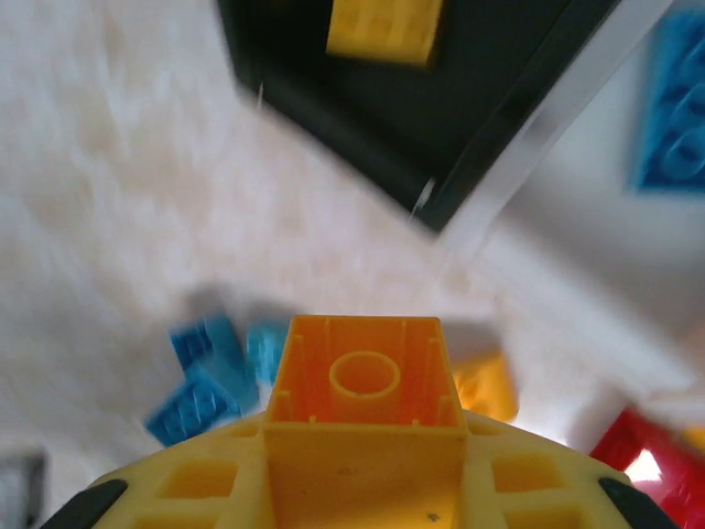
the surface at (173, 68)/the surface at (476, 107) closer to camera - The surface at (476, 107)
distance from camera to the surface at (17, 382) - 367 mm
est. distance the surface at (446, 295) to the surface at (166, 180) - 184 mm
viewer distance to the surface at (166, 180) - 270 mm
